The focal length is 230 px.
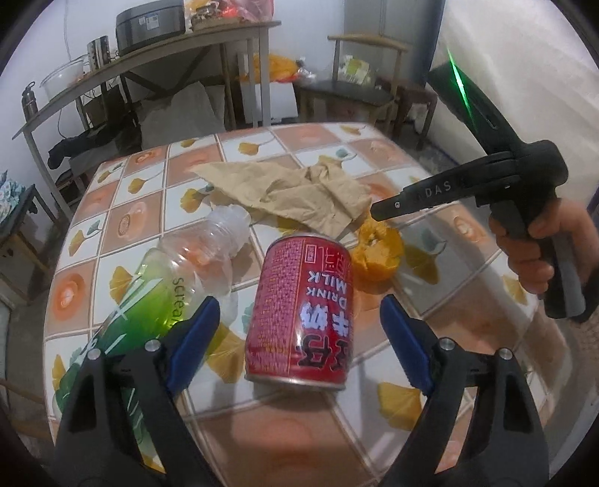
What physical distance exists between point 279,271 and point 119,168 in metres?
0.43

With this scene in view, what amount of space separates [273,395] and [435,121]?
1.85 m

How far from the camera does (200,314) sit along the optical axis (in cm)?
9.4

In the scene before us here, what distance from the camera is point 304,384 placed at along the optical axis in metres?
0.09

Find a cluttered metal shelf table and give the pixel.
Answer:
[149, 57]

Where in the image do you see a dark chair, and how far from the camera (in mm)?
(359, 94), 883 mm

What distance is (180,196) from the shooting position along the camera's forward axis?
27.1 centimetres

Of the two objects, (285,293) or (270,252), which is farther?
(270,252)

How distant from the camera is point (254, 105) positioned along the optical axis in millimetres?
1374

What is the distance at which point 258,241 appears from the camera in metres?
0.22

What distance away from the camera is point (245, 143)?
0.36 metres

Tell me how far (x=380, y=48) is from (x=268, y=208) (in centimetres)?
173.7

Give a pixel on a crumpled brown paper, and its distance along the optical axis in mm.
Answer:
(296, 195), 233 mm

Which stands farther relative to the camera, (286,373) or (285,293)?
(285,293)

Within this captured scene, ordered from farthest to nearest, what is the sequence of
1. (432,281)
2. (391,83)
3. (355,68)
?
(355,68)
(391,83)
(432,281)

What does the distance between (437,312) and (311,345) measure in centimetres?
13.9

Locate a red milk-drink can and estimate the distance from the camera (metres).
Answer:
[301,311], 0.111 metres

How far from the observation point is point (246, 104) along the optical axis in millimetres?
1344

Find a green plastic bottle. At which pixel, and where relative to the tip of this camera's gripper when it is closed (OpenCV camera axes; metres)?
(161, 296), offset (-0.081, -0.001, -0.016)

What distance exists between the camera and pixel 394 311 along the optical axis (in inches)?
3.79

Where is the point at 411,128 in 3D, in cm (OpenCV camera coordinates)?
(89.9, -88.8, 155.0)

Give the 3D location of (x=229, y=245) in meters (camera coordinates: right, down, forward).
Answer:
(-0.053, 0.005, 0.168)
